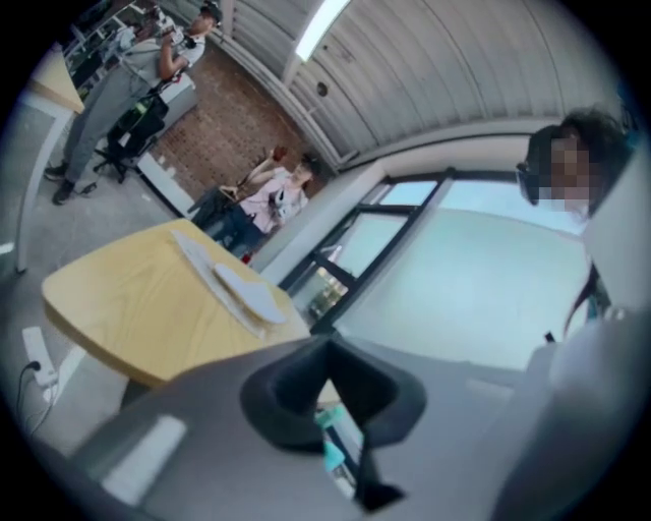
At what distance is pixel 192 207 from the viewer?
1.684 meters

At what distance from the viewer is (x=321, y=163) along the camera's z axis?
265.4cm

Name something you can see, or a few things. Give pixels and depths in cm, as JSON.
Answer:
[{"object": "single white slipper", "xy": [252, 296], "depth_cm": 41.4}]

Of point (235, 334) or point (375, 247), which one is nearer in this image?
point (235, 334)

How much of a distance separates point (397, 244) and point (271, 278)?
1.367 m

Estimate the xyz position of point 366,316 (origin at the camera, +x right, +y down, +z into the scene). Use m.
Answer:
(0.266, 0.384, 0.994)

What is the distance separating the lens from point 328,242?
1.836 meters

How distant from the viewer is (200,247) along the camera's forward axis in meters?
0.421

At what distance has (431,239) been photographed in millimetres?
1028

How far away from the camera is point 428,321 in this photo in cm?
73.4

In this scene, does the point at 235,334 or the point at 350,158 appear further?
the point at 350,158

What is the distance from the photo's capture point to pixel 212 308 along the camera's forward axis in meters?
0.274

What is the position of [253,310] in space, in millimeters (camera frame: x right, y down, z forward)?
(-196, 133, 373)

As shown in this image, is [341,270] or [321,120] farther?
[321,120]

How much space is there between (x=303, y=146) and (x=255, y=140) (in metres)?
0.850

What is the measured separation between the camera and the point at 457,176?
1.182m

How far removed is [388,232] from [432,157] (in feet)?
3.415

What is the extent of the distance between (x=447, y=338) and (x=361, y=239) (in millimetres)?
1219
